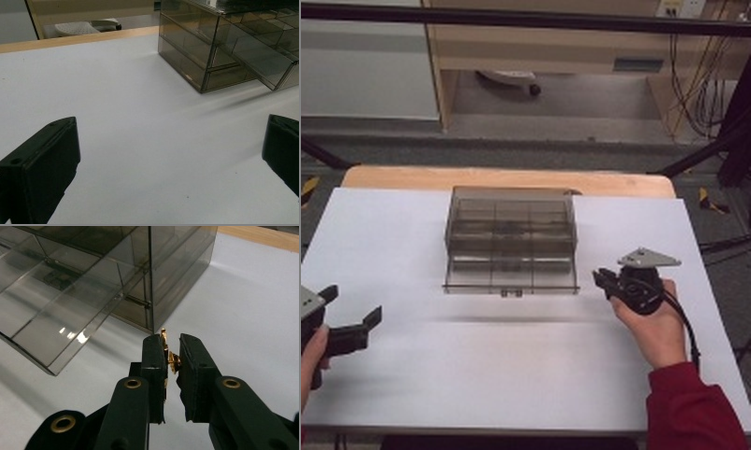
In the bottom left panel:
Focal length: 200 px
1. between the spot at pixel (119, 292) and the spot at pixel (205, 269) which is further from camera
The spot at pixel (205, 269).
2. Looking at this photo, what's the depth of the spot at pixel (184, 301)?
Around 0.215 m.
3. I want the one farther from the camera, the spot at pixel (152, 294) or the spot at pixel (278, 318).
The spot at pixel (278, 318).
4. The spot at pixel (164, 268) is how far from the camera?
Around 0.148 m.
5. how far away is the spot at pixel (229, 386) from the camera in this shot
Around 0.067 m.
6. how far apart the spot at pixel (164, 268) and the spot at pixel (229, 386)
Around 0.106 m.
